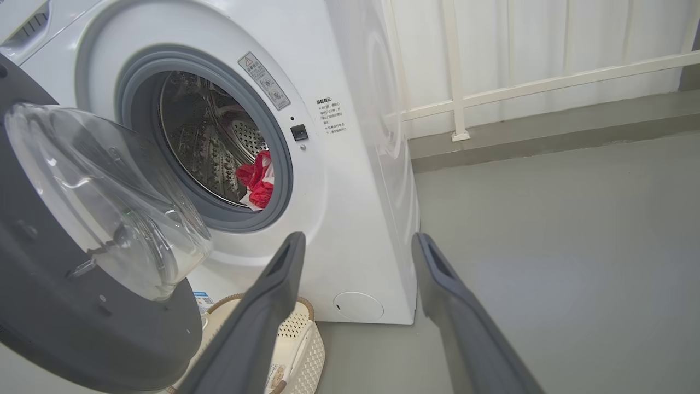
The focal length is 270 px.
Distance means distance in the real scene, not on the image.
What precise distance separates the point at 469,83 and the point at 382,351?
0.974 m

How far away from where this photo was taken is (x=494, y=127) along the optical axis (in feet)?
3.673

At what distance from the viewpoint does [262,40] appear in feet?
1.009

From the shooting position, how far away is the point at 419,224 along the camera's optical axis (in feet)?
2.567

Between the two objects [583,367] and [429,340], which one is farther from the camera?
[429,340]

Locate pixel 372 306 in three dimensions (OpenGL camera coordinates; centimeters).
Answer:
(4.7, -21.3, -52.5)

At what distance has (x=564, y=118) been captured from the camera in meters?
1.020

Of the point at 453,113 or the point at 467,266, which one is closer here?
the point at 467,266

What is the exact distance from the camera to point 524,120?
43.65 inches

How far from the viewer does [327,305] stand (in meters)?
0.559

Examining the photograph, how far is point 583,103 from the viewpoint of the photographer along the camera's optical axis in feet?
3.373

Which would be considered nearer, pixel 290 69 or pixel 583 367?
pixel 290 69

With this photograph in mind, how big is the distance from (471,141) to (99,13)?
1104 millimetres

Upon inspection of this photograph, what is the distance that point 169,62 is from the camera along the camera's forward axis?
360 mm

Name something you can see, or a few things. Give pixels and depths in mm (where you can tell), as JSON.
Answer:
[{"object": "drum", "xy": [208, 131], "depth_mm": 689}, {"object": "glass bowl", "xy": [104, 197]}]

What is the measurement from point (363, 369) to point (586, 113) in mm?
1212

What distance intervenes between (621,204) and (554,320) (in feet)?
1.433

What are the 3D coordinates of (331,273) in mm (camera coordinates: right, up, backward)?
(-32, -141, -500)
